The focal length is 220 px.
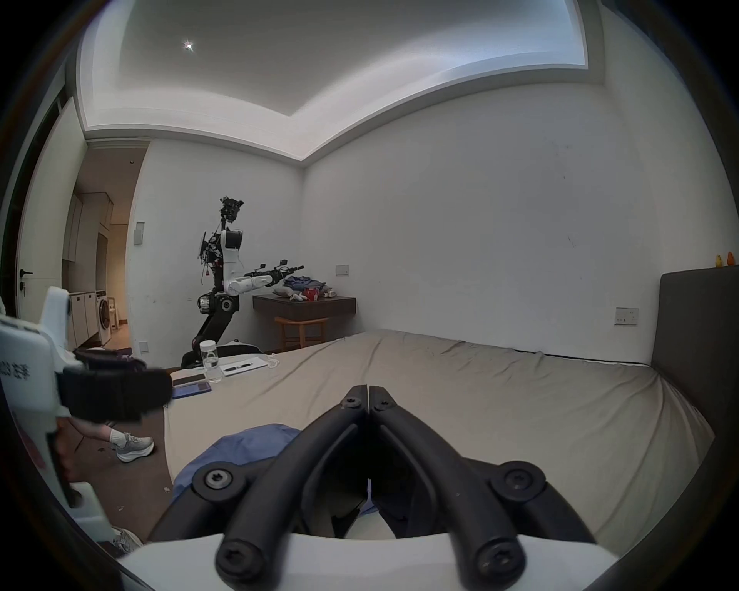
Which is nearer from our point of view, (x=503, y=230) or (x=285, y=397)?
(x=285, y=397)

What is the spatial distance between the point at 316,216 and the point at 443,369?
6.581 feet

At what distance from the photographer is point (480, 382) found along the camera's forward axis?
2.496ft

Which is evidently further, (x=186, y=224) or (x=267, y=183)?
(x=267, y=183)

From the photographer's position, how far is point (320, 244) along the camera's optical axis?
220.5 cm

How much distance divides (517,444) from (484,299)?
3.171 ft

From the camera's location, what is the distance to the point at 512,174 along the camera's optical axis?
3.365 feet

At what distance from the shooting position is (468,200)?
123.7 cm

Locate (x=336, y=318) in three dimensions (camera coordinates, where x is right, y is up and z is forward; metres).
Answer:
(-0.316, -0.221, 2.092)

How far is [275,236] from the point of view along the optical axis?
223.9cm

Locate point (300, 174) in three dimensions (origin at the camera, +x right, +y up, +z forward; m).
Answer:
(-0.865, 1.527, 2.393)

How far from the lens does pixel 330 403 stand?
64.3 centimetres

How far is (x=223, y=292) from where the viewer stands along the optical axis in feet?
4.444

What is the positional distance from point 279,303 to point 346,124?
190.3 centimetres

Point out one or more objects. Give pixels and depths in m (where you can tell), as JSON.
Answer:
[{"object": "shirt", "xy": [248, 443], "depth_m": 0.364}, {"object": "dark headboard", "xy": [696, 321]}]

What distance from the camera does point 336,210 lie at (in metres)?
2.033

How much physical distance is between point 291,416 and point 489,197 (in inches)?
58.90

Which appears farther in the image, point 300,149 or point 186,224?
point 300,149
